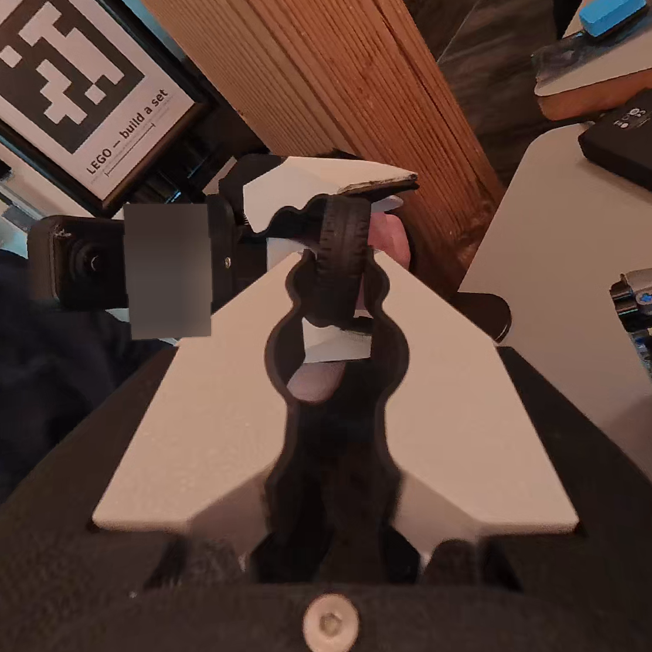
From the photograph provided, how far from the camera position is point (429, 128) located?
1.875 ft

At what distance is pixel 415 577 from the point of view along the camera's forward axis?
0.984 ft

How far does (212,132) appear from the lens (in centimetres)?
264.6

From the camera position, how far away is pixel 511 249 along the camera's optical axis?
1.385ft

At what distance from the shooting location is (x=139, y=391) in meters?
0.085

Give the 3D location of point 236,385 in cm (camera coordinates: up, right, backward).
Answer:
(-1.0, -1.6, -8.6)

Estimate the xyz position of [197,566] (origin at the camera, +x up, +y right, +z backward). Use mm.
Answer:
(-29, -16, -60)

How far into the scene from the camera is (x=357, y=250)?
141mm

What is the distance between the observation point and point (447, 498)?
2.65 inches

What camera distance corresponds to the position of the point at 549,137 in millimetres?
477

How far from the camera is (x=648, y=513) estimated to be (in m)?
0.065
